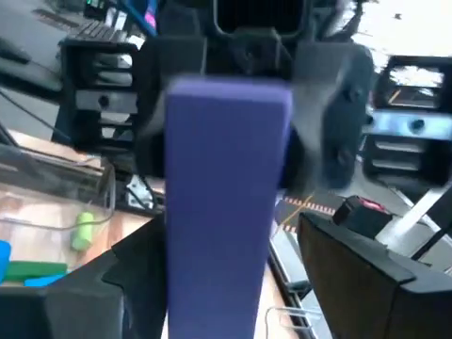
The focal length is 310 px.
Prompt: The green block @ (24, 269): how far in front of the fingers, along the direction the hand points, in centimeters?
Response: 23.8cm

Prompt: Is the green block @ (24, 269) to the gripper's left or to its right?
Response: left

Prompt: Looking at this wrist-camera photo, should the end effector go up or down to be pointed right at the green block @ (24, 269)?
Response: down

